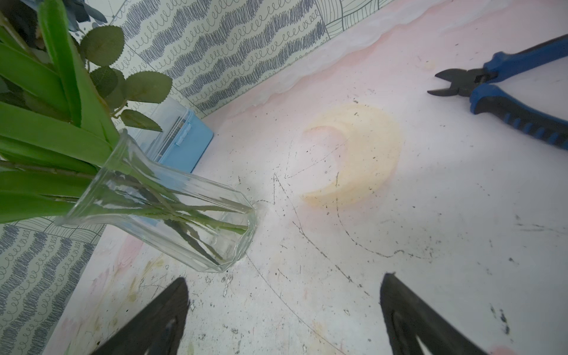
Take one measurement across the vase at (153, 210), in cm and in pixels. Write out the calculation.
Real size ≈ 18.1 cm
Edges: (93, 178), (240, 257)
Size in the image = √((240 − 93)² + (257 − 178)²) = 167 px
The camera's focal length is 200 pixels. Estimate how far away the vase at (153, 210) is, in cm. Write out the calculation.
Depth = focal length × real size ÷ size in the image = 200 × 18.1 ÷ 167 = 21.7 cm
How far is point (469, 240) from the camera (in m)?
0.155
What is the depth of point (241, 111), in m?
0.474
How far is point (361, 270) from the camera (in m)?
0.187
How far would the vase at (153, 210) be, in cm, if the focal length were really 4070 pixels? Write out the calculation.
Depth = focal length × real size ÷ size in the image = 4070 × 18.1 ÷ 167 = 441.1 cm
